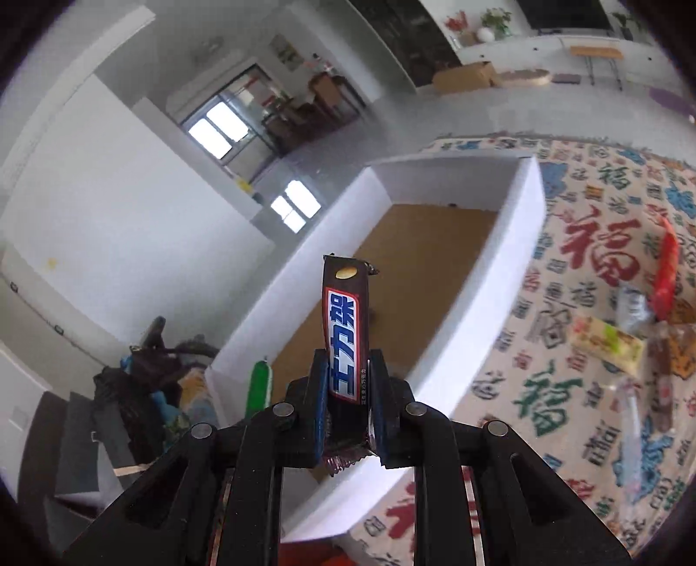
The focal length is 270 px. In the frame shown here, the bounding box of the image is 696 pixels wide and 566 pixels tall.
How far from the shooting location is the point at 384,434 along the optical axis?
67 millimetres

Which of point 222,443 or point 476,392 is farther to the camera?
point 476,392

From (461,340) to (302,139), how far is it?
481.7cm

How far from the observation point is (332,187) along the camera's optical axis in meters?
2.316

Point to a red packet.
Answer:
(666, 270)

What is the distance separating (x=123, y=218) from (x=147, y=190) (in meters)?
0.269

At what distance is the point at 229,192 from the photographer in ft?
9.051

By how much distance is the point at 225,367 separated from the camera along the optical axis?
1.328 ft

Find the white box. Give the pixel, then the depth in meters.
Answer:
(479, 314), 0.208 meters

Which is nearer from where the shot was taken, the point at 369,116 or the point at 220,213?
the point at 220,213

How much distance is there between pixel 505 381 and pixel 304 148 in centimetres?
454.0

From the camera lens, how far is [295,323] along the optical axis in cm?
46.5

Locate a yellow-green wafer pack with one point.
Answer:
(607,344)

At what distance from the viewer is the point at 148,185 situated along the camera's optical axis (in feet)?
4.693

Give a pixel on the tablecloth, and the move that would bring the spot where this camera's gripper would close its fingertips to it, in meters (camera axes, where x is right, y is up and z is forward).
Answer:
[566,244], offset (0.280, 0.092, 0.121)

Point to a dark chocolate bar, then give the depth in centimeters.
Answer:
(346, 340), 10.4 centimeters

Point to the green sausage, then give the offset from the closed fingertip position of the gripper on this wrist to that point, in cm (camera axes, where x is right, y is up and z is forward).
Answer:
(259, 390), offset (-8.7, -6.7, 11.9)

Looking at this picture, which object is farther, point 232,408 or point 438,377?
point 232,408

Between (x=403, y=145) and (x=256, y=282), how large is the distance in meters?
1.677

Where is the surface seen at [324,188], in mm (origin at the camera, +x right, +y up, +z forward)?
(-185, 947, 2431)

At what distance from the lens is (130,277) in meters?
1.517

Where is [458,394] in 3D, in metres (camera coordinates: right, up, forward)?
(0.115, -0.107, 0.238)

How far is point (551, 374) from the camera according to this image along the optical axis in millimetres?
197
